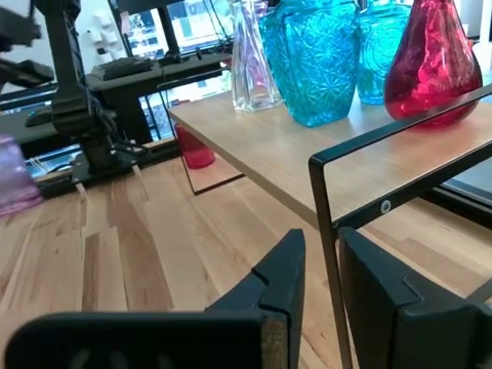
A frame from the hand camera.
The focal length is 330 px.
- Left of the end effector or right of it, where's the red vase at column 435, row 73? Answer in a sentence.
- In this image, the red vase at column 435, row 73 sits on the gripper's right.
- What's the vertical misalignment between the gripper heading and the large teal-blue vase at column 310, row 29, seen in the wrist cam (cm)? No need to be exact. Answer in a sentence.
- From the hand camera's perspective, the large teal-blue vase at column 310, row 29 is offset from the gripper centerline by 8 centimeters up.
- What distance separates the red vase at column 435, row 73 from the camera (cm)? No need to be exact. Answer in a sentence.
- The red vase at column 435, row 73 has a depth from the camera of 23 centimeters.
